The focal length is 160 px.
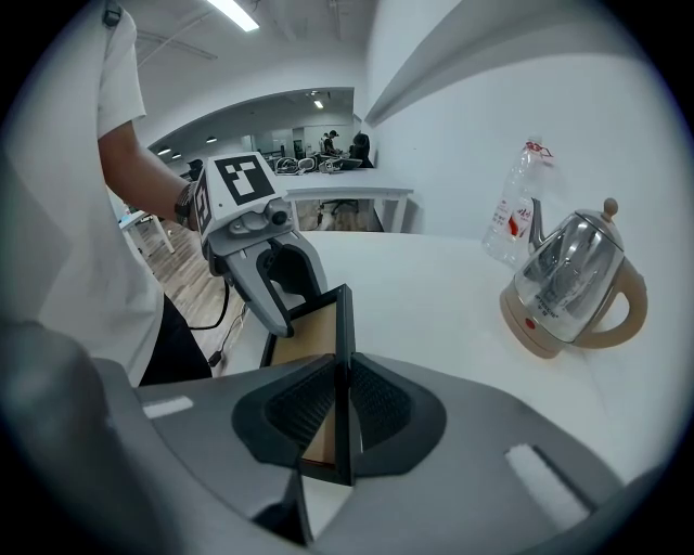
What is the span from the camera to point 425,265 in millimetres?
308

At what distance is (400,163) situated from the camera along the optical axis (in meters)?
1.211

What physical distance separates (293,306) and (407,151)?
1.395 m

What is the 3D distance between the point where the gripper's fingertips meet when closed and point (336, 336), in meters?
0.027

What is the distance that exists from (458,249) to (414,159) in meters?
0.946

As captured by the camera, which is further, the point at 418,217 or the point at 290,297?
the point at 418,217

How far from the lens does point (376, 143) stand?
2.016 m

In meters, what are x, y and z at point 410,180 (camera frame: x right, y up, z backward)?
(0.444, 0.690, -1.050)

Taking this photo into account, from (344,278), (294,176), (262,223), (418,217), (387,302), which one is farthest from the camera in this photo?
(294,176)

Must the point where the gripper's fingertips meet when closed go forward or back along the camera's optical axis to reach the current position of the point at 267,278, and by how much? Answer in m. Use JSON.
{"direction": "forward", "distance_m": 0.044}

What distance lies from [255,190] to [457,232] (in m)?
0.724

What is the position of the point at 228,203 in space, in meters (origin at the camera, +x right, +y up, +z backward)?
(-0.106, 0.063, -0.117)

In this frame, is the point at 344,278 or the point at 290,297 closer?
the point at 290,297

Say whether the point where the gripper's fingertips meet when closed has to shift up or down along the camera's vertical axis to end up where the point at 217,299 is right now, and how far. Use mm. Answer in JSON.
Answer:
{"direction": "down", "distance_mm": 150}

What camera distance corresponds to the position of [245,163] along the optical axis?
0.431 feet

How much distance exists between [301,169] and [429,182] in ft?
3.307

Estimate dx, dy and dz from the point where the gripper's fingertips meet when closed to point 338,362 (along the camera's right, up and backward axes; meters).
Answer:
(-0.001, -0.014, -0.011)

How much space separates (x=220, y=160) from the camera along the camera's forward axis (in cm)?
11.1

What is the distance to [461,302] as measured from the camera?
0.236 m

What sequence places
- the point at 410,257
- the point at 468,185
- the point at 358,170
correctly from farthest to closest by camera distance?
the point at 358,170 > the point at 468,185 > the point at 410,257

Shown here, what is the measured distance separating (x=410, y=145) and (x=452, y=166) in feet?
2.022

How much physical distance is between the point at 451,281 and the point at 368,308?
0.565ft

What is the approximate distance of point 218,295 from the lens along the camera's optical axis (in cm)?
118.9

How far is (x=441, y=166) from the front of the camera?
65.3 cm

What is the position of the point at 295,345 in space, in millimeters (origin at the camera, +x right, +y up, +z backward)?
(-52, -68, -147)

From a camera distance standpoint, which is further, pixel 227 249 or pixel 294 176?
pixel 294 176

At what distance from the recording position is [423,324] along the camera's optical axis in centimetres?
20.9
